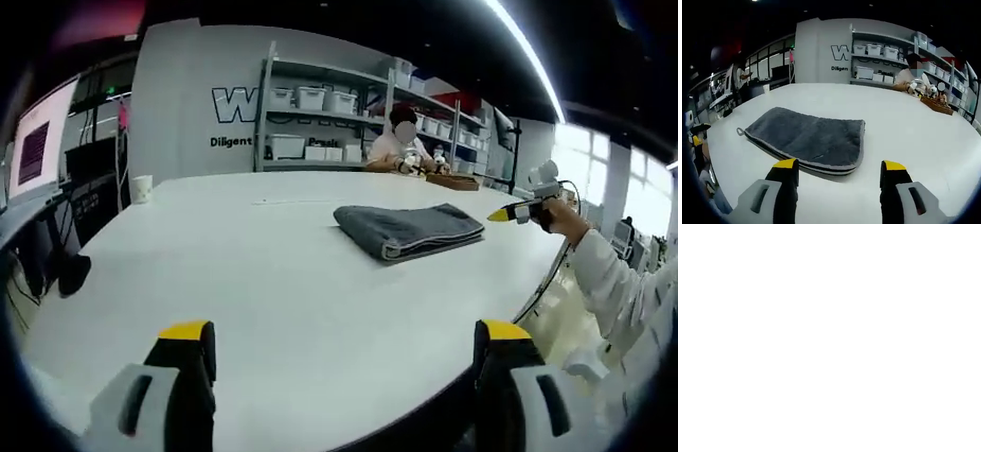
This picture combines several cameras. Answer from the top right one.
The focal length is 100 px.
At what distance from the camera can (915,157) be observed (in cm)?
18.4

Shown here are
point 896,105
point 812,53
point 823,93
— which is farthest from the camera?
point 812,53

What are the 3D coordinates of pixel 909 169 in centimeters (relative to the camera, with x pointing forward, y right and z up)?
(15.7, 16.9, -12.3)

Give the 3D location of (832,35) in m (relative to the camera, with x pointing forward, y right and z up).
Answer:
(2.080, -0.100, 2.253)

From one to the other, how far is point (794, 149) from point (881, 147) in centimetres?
21.2

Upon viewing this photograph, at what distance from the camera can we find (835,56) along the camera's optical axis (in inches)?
93.71

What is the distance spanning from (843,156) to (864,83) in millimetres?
2558

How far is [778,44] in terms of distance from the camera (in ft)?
9.248

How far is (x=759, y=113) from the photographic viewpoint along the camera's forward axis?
1.312 ft

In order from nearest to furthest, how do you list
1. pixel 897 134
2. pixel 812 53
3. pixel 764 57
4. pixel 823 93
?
pixel 897 134 → pixel 823 93 → pixel 812 53 → pixel 764 57

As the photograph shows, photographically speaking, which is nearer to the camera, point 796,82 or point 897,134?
point 897,134

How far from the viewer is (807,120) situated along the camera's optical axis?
0.992 ft

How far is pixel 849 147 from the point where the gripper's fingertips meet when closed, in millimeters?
72

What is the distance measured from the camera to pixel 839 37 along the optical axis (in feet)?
6.824

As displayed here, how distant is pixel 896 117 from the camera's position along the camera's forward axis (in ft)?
1.252

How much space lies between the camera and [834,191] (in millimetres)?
136

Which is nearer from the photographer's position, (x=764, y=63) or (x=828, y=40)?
(x=828, y=40)

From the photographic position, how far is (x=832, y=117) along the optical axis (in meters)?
0.375

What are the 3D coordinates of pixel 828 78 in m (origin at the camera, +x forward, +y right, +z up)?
(2.704, -0.237, 1.071)

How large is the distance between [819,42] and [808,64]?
2.415ft

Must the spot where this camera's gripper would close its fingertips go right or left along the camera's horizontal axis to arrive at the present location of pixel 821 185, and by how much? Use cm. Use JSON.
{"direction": "left", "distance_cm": 3.8}

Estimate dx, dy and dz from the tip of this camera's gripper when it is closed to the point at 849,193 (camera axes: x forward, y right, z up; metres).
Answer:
(0.004, 0.010, -0.079)

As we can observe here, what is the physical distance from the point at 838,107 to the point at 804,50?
2782mm

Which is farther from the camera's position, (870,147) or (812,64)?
(812,64)

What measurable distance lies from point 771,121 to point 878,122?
376 millimetres

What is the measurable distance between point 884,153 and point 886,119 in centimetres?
19.5

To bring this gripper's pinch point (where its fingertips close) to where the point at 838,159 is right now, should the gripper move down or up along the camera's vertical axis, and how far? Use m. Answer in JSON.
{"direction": "down", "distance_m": 0.026}
